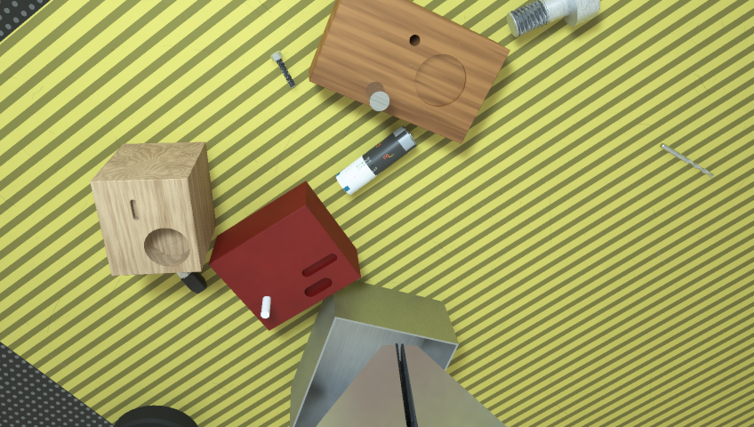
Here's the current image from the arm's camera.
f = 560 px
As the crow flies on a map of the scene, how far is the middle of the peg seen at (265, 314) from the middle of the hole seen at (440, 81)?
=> Approx. 9in.
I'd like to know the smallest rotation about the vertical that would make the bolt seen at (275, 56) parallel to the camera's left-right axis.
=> Approx. 65°.
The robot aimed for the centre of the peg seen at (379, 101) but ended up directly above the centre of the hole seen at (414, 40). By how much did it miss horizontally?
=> Approx. 2in.
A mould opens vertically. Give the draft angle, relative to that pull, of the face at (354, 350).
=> Approx. 90°.
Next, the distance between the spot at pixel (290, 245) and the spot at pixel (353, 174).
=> Approx. 3in.
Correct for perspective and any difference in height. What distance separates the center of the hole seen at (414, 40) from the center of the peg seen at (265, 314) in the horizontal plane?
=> Approx. 9in.
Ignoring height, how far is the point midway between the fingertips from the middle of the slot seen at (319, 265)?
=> Approx. 5in.
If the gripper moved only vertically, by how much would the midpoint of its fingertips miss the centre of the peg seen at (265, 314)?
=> Approx. 7in.
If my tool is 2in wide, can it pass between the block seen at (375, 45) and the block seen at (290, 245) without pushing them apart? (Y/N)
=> Y.
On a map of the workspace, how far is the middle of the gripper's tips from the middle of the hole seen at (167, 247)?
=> Approx. 6in.
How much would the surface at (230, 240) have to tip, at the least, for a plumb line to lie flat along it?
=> Approx. 0°.
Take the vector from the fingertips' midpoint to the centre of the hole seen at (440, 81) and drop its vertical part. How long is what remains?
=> Approx. 3in.
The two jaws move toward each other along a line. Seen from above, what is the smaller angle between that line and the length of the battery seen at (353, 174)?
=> Approx. 38°.
